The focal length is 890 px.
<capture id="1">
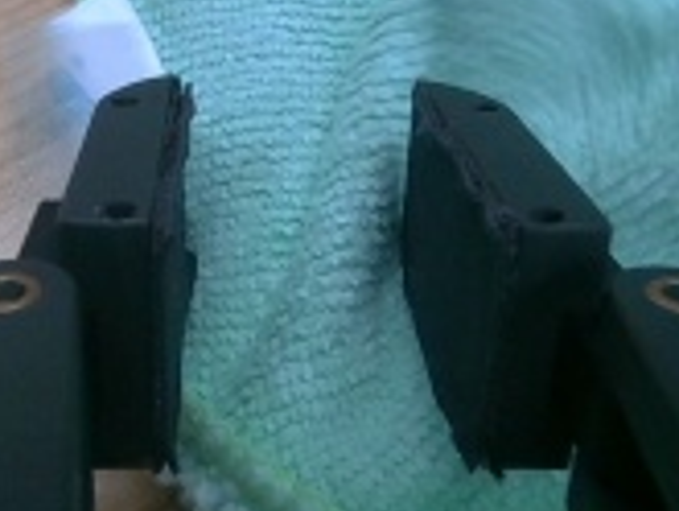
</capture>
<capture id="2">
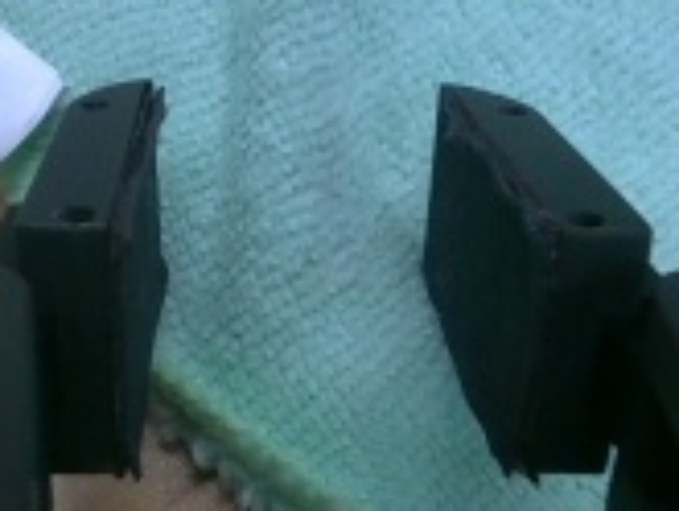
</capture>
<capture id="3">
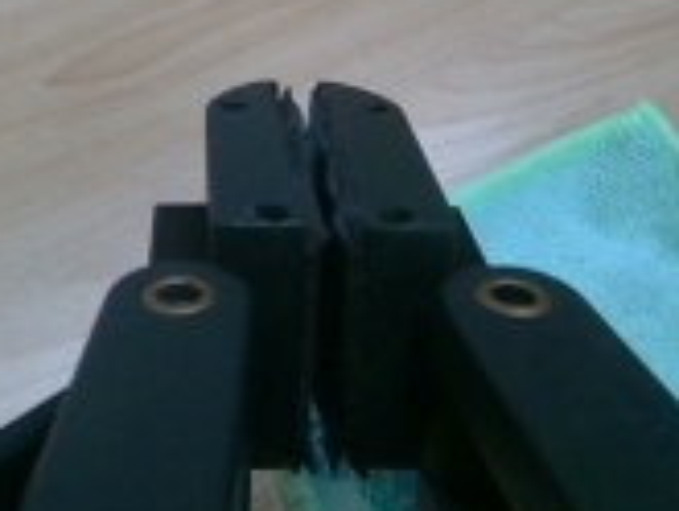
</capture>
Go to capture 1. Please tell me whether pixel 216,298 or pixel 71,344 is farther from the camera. Ranking pixel 216,298 and pixel 71,344 by depth, the farther comes out as pixel 216,298.
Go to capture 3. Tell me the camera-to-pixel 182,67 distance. The range from the camera to pixel 182,67 is 25.1cm.
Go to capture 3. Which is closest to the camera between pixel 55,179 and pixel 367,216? Between pixel 367,216 and pixel 55,179, the nearer to the camera turns out to be pixel 367,216.
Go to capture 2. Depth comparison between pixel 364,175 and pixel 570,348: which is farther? Ranking pixel 364,175 and pixel 570,348 by depth, the farther comes out as pixel 364,175.
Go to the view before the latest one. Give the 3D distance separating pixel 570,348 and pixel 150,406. The distance separating pixel 570,348 and pixel 150,406 is roughly 4.2cm.
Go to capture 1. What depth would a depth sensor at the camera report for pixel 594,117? Pixel 594,117 sits 11.1cm from the camera.
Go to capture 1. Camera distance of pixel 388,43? From the lens, pixel 388,43 is about 11.0cm away.
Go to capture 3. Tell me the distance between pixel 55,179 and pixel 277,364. distance from pixel 55,179 to pixel 277,364 is roughly 15.7cm
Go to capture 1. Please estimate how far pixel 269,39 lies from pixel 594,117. The Euclidean distance from pixel 269,39 to pixel 594,117 measures 4.0cm.
